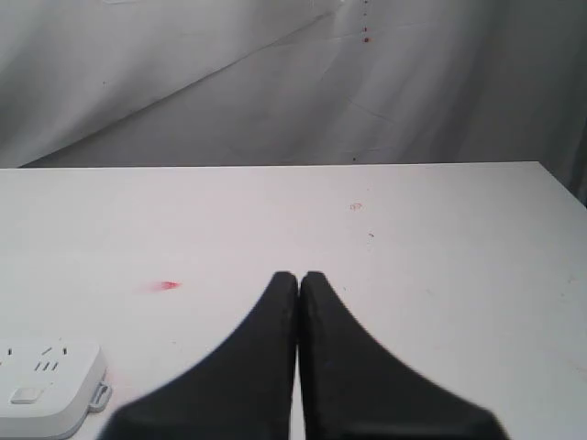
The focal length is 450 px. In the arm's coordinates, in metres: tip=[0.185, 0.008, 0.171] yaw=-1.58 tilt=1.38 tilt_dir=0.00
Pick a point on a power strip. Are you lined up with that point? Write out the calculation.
Power strip: pixel (51, 384)
Spot straight below the gripper: below the picture
Offset right in the picture ~ -0.170 m
Offset up in the picture ~ 0.114 m
Picture right, in the arm's axes = (cos(yaw), sin(yaw)) = (cos(-1.58), sin(-1.58)) = (-0.009, -1.000)
Picture up, in the arm's axes = (-sin(yaw), cos(yaw)) = (1.000, -0.009)
Move = offset right * picture right + offset up * picture up = -0.170 * (-0.009, -1.000) + 0.114 * (1.000, -0.009) = (0.116, 0.169) m
Goal = tip + move = (0.185, 0.008) + (0.116, 0.169) = (0.301, 0.177) m
Length of the move = sqrt(0.116**2 + 0.169**2) = 0.205 m
Lined up (within 0.02 m)? 0.205 >= 0.02, so no
